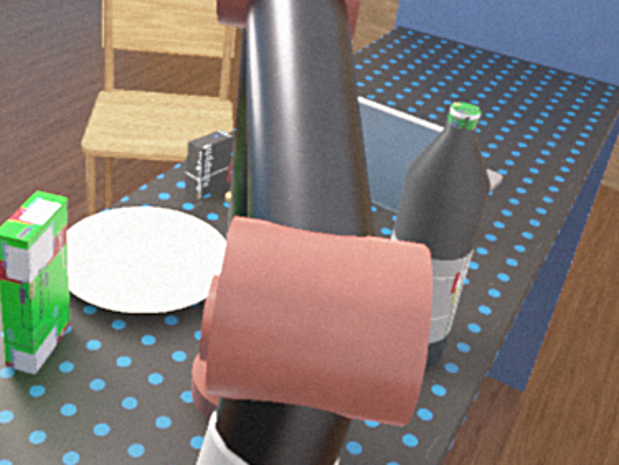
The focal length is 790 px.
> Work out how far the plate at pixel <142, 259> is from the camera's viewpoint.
Roughly 102.4 centimeters
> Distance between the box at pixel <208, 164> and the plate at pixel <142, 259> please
Roughly 20.1 centimeters
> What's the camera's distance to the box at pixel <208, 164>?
Roughly 115.4 centimeters
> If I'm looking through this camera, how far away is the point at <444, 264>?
Roughly 85.0 centimeters
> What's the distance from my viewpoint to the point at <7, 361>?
Roughly 83.7 centimeters
